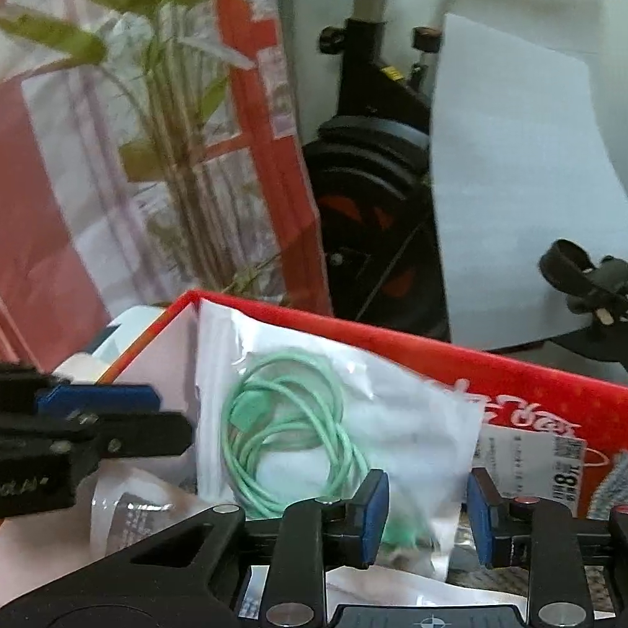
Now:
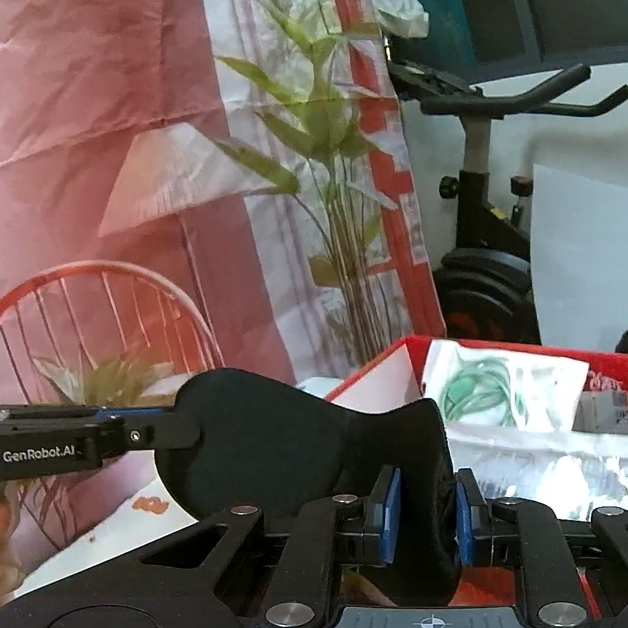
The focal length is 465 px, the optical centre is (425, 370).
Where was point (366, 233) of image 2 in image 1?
[204, 104]
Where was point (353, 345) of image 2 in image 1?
[188, 254]
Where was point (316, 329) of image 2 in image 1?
[132, 242]
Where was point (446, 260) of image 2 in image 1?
[324, 130]
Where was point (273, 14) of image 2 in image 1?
out of view
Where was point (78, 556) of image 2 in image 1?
out of view
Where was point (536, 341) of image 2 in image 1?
[434, 236]
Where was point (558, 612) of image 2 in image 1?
on the gripper
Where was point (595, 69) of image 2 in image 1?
out of view
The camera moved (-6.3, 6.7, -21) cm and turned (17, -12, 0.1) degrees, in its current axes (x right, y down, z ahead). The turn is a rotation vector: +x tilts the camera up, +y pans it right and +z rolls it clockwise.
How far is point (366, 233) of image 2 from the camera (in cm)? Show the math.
Same point in image 1: (204, 104)
Lens distortion: too large to triangulate
Estimated depth ≈ 81.3 cm
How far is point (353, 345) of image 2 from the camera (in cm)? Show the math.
Same point in image 1: (188, 254)
Lens distortion: too large to triangulate
Estimated depth ≈ 83.2 cm
